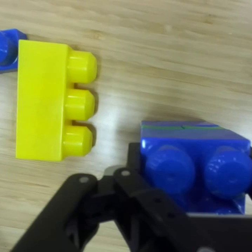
> how far away is the yellow brick at (40, 101) from the camera in this shot
Reply in plain English.
About 21.1 cm from the camera.
> Width of the yellow brick at (40, 101) please. Reply in plain English.
Something like 6.3 cm.
> What's your best estimate of how long the yellow brick at (40, 101) is? Reply in plain English.
It comes to about 9.6 cm.
